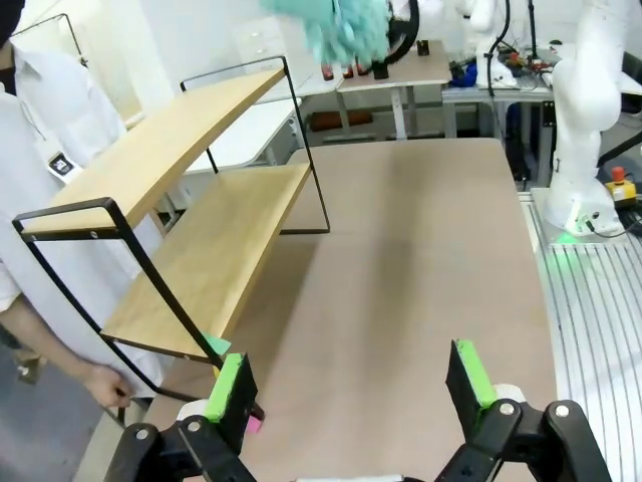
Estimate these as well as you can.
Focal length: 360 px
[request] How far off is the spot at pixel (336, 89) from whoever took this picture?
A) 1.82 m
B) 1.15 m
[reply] A
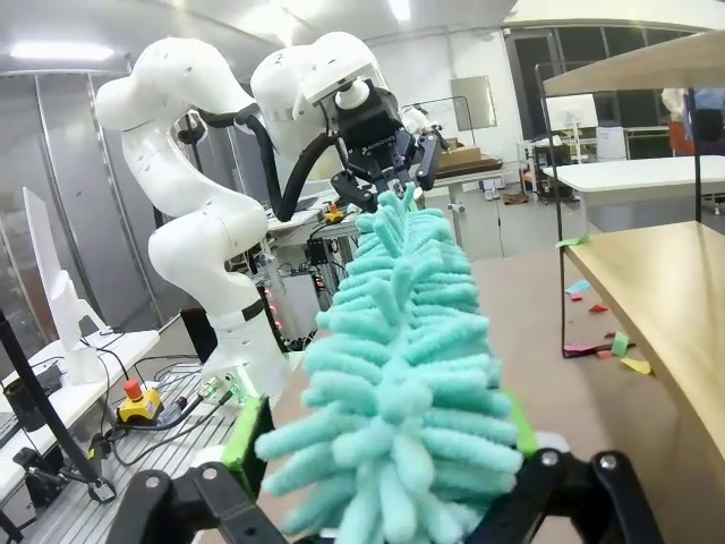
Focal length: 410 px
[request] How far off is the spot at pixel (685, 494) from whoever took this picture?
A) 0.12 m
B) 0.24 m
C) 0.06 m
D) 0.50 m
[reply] B
